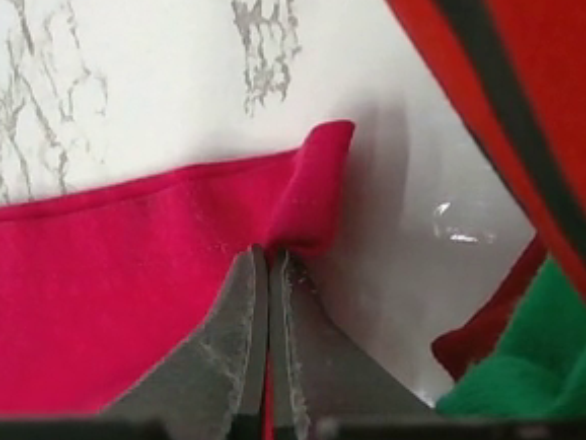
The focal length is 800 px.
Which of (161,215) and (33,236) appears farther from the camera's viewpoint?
(33,236)

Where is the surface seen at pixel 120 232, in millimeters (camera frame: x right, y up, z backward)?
(-42, -3, -192)

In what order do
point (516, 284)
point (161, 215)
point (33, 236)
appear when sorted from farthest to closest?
point (33, 236) → point (161, 215) → point (516, 284)

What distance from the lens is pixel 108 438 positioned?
0.113 ft

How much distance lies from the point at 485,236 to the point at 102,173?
101 mm

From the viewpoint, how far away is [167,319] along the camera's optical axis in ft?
0.606

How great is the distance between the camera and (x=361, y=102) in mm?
153

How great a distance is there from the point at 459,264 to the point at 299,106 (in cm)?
4.6

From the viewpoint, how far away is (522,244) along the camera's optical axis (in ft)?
0.451

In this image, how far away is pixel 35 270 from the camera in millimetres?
212

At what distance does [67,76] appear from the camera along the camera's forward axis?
20.4 cm

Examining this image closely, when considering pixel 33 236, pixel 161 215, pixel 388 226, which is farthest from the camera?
pixel 33 236

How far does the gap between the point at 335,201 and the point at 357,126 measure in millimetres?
15

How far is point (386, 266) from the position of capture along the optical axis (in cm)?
15.3

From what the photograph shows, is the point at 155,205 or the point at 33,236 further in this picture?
the point at 33,236

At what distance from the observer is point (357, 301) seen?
15.7 centimetres

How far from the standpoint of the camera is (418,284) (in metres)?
0.149

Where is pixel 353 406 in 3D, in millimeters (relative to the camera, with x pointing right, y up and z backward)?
(6, -19, -81)

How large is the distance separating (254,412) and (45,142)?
149 mm

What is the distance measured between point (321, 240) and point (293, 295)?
0.113 ft

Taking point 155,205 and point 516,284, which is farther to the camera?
point 155,205

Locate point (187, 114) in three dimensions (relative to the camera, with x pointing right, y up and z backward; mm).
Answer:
(-24, 24, -180)

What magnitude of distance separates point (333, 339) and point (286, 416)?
0.024 m
